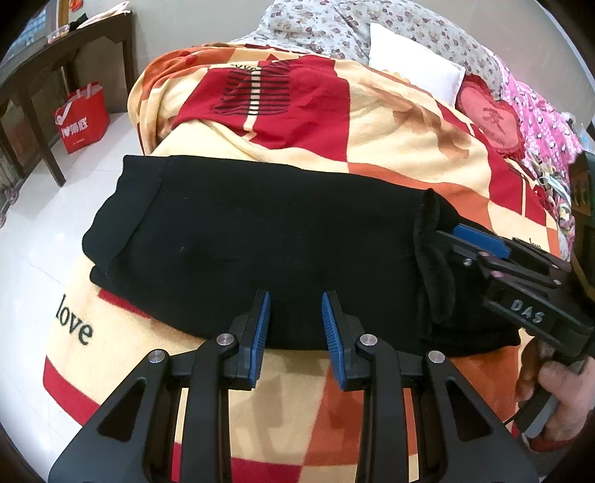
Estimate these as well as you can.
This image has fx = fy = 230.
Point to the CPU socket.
The camera can't see the CPU socket from here.

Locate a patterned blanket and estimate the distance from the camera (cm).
(391, 149), 26 centimetres

